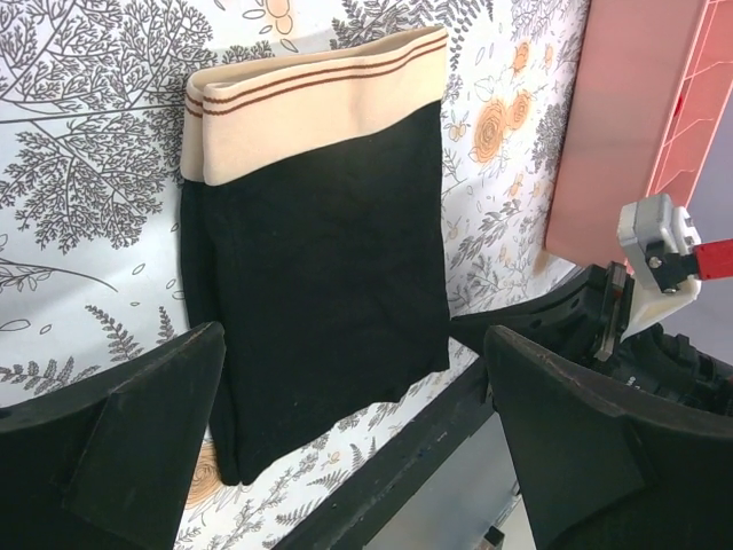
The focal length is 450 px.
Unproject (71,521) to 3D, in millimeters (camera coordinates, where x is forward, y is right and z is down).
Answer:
(72, -46, 39)

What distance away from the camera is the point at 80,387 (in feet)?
0.294

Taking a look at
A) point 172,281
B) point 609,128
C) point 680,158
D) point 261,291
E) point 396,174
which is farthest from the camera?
point 680,158

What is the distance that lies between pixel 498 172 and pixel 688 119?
1.064ft

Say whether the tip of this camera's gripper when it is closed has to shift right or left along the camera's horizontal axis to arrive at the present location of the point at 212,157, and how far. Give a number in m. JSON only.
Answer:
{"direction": "left", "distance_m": 0.049}

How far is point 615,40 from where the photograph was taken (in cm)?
35.7

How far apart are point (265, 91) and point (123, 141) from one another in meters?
0.053

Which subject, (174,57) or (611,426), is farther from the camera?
(174,57)

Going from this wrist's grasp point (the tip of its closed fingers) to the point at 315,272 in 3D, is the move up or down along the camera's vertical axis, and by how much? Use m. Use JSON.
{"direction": "up", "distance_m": 0.022}

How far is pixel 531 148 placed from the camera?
0.383m

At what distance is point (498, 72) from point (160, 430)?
0.996 feet

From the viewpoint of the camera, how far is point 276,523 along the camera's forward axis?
308mm

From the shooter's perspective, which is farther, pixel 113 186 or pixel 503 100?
pixel 503 100

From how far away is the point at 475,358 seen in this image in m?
0.462

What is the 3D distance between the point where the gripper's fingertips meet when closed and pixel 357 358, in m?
0.146

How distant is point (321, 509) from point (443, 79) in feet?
1.028

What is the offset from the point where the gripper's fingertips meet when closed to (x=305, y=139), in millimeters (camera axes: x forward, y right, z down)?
(39, -21, -77)

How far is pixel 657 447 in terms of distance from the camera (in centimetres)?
6.4

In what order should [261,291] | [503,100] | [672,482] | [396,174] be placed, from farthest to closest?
[503,100], [396,174], [261,291], [672,482]

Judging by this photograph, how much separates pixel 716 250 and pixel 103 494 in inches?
10.56

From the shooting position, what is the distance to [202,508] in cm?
25.0

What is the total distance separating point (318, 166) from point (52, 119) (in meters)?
0.104

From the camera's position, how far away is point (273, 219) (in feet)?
0.665

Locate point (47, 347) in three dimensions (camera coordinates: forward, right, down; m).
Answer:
(0.161, -0.113, 0.025)

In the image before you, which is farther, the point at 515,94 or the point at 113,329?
the point at 515,94

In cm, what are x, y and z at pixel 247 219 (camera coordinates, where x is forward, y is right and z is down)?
(19.4, -4.7, -2.6)

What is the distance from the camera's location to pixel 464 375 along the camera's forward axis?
454 millimetres
